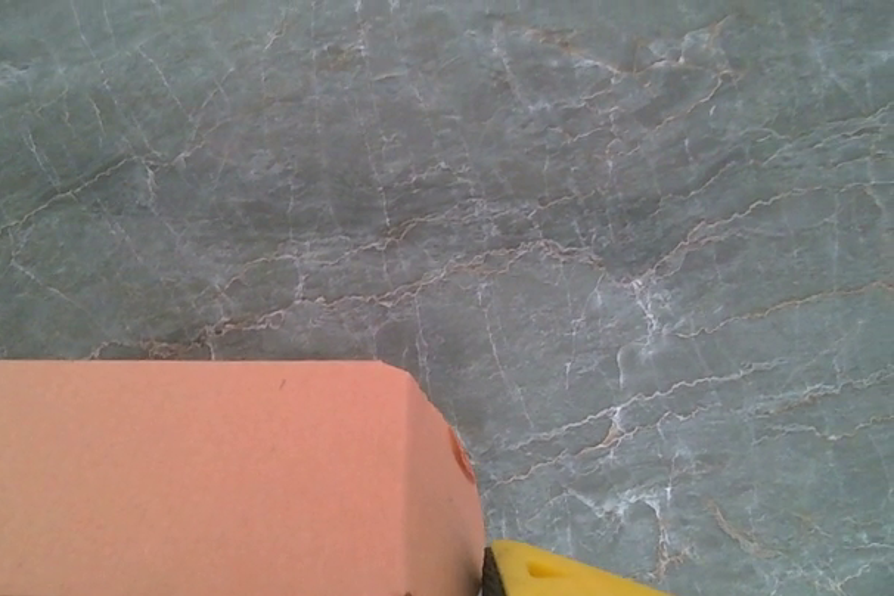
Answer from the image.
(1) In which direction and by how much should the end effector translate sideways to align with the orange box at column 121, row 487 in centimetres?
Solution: Left by 3.7 centimeters
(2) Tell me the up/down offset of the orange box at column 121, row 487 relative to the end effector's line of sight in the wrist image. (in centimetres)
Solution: Up by 2.7 centimeters
